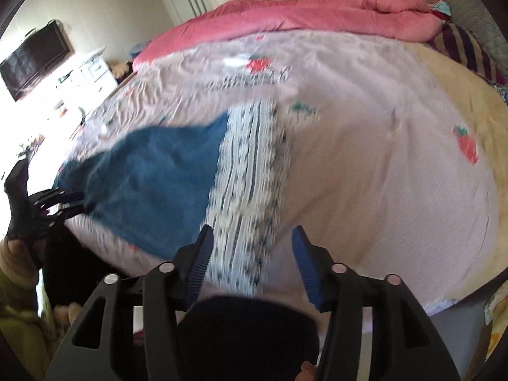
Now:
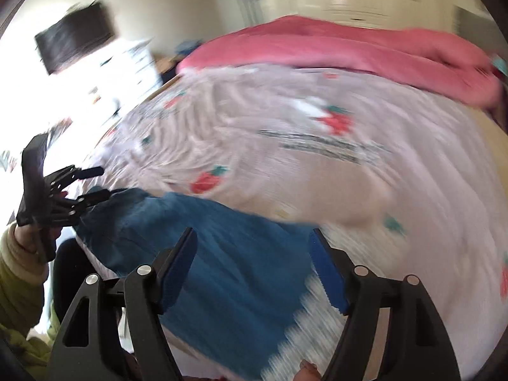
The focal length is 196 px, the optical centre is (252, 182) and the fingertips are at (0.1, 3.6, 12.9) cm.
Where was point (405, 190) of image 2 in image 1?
[312, 86]
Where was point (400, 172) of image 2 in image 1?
[309, 79]
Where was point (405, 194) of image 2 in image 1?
[313, 89]
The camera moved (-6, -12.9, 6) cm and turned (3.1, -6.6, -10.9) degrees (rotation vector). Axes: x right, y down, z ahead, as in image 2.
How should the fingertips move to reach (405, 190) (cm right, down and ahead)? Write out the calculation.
Same point in image 1: (312, 86)
Lens distortion: too large to triangulate
Estimated depth ≈ 22.2 cm
Right of the camera ≈ 22.3 cm
Down from the camera ≈ 1.2 cm
Offset = (right, down, depth) − fingertips = (22.3, 1.2, 22.2) − (0.1, 3.6, 12.9) = (22.2, -2.4, 9.3) cm
Would closing now pinch that exact spot? no
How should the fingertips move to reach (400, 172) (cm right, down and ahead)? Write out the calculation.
Same point in image 1: (309, 79)
Lens distortion: too large to triangulate
Estimated depth ≈ 24.2 cm
Right of the camera ≈ 23.1 cm
Down from the camera ≈ -1.5 cm
Offset = (right, down, depth) − fingertips = (23.1, -1.5, 24.2) − (0.1, 3.6, 12.9) = (23.0, -5.1, 11.3) cm
Would closing now pinch that exact spot? no
